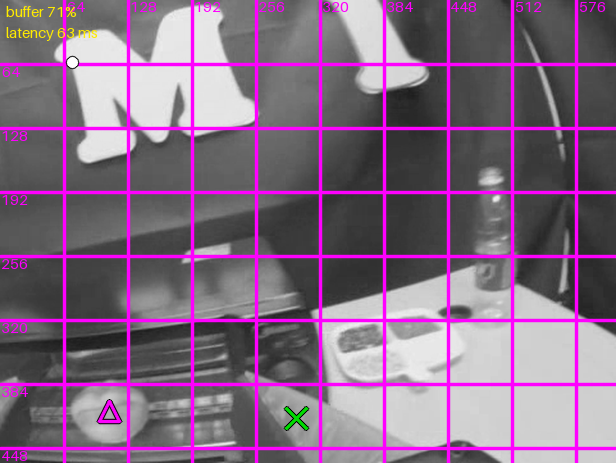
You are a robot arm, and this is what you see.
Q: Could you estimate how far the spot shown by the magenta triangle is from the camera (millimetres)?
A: approx. 317 millimeters
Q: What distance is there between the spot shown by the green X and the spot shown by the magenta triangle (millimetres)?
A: approx. 286 millimeters
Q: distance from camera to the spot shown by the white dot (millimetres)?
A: approx. 657 millimeters
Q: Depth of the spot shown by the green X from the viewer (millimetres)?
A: approx. 124 millimeters
